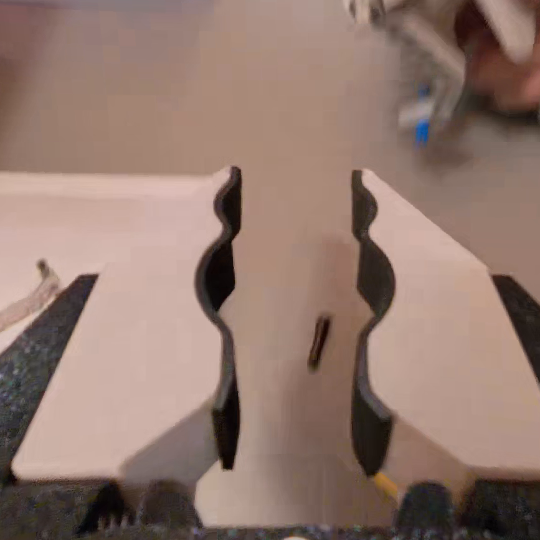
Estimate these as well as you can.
The depth of the point at x=495, y=154 exceeds that of the point at x=223, y=511 by 1.6 inches.
The depth of the point at x=249, y=129 exceeds that of the point at x=98, y=341 by 7.6 inches.
The depth of the point at x=154, y=98 exceeds that of the point at x=318, y=424 by 2.6 inches.
The camera's distance to the point at x=54, y=261 comes out to 9.0 inches.
